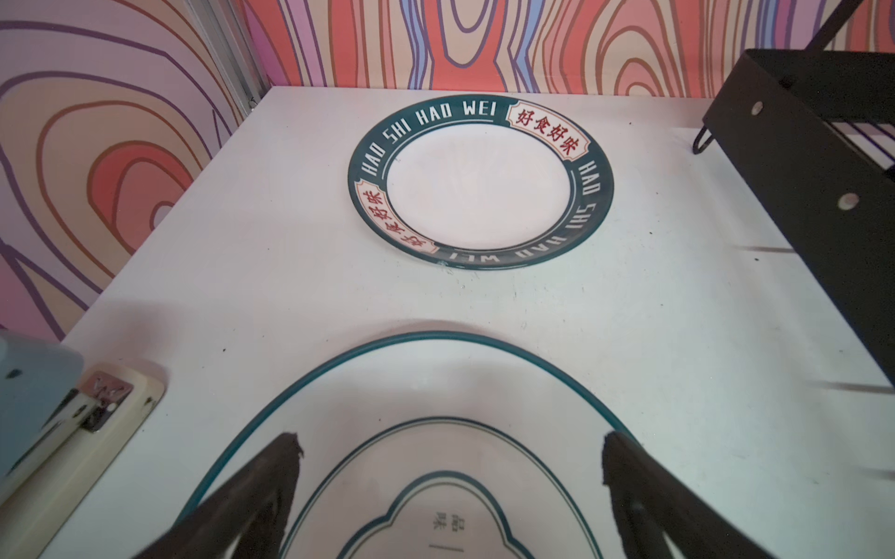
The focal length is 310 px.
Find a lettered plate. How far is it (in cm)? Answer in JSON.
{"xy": [478, 185], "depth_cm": 25.5}
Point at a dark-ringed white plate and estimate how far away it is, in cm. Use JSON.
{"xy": [437, 387], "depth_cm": 16.0}
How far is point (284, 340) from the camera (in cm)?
18.4
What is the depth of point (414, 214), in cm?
23.5
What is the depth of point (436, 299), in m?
0.200
